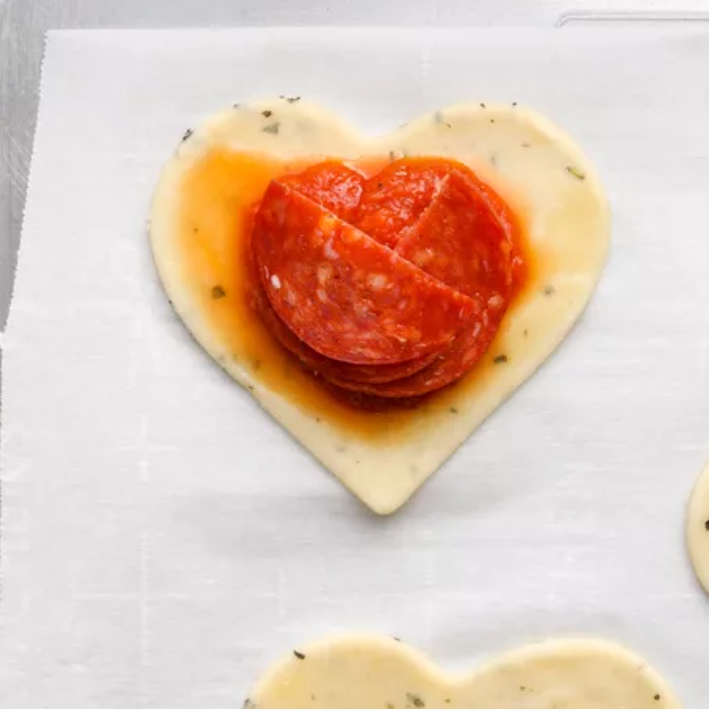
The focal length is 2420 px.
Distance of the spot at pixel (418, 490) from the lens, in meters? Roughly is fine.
Maybe 0.47 meters.

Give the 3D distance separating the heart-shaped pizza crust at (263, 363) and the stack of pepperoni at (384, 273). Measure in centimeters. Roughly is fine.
The distance is about 3 centimeters.

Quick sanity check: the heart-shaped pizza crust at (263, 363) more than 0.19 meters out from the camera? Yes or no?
Yes

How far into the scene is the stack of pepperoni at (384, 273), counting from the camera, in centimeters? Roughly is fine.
Approximately 46 centimeters.

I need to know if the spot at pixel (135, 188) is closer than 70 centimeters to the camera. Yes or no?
Yes

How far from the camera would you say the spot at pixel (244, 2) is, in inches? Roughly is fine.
Depth: 19 inches.

